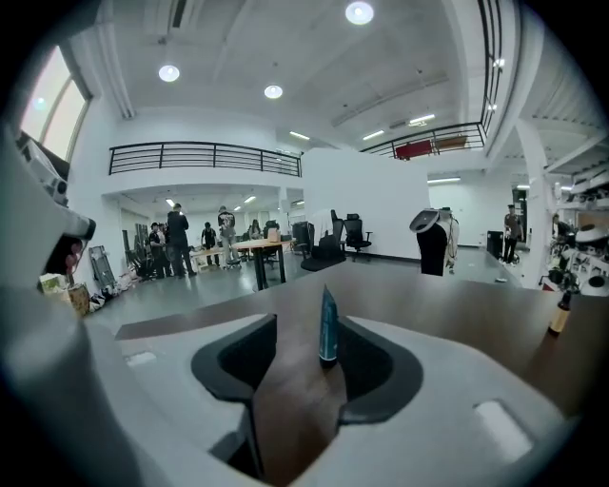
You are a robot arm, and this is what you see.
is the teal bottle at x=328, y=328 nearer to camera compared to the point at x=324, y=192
Yep
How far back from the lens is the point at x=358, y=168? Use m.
Around 3.33 meters
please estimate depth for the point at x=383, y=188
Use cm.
Around 302 centimeters
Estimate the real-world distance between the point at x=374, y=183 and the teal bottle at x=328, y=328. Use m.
Around 3.76 meters
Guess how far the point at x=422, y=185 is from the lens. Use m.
Around 2.39 meters
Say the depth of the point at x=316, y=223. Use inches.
Around 83 inches
